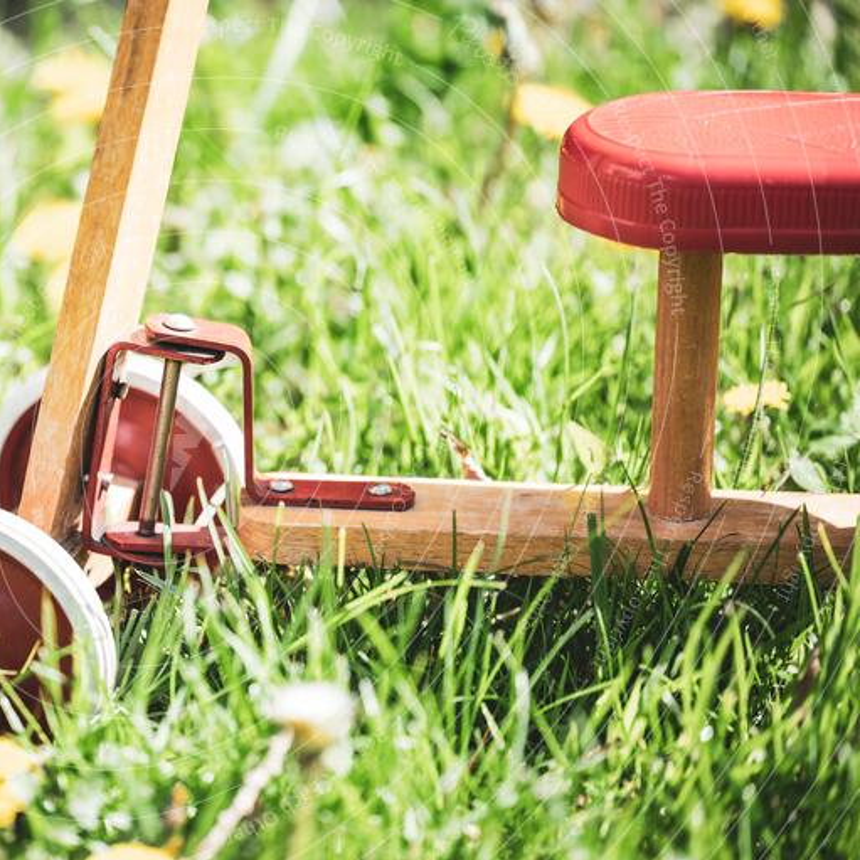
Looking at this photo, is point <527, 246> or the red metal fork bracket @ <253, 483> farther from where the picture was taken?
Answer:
point <527, 246>
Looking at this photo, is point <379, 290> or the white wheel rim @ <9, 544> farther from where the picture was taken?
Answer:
point <379, 290>
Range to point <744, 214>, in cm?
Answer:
104.5
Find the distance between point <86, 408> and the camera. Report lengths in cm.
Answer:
112.4
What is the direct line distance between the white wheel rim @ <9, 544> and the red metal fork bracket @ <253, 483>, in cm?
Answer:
15.0
